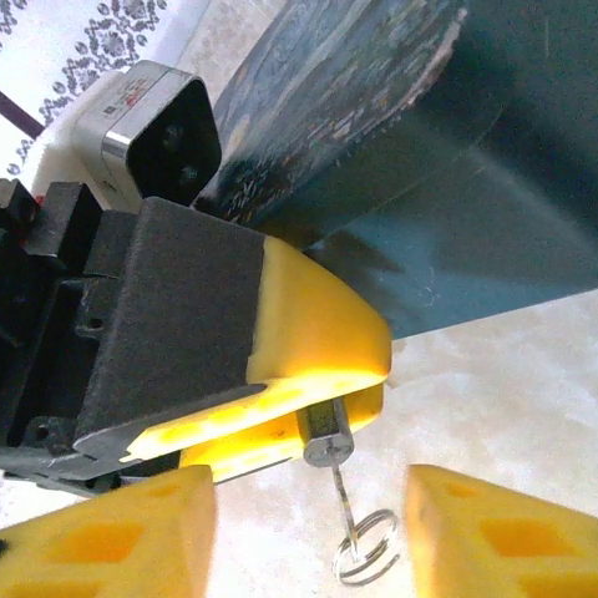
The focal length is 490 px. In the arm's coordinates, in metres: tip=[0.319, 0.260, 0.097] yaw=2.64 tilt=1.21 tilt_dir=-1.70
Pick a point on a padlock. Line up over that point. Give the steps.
Padlock: at (325, 432)
Going straight down, the gripper lands at: (509, 540)
Gap right in the image ≈ -0.010 m
Gap up in the image ≈ 0.018 m
Image right, in the arm's axes = (cos(yaw), sin(yaw)) = (cos(2.64), sin(2.64)) = (-0.877, 0.481)
Image up, in the arm's axes = (-sin(yaw), cos(yaw)) = (-0.481, -0.877)
Move = gap right × image right + gap up × image up = -0.010 × (-0.877, 0.481) + 0.018 × (-0.481, -0.877) = (0.000, -0.021) m
New position = tip + move = (0.319, 0.260) + (0.000, -0.021) = (0.319, 0.239) m
Distance to move = √(0.000² + (-0.021)²) = 0.021 m
Already lined up (within 0.02 m)? 0.021 ≥ 0.02, so no
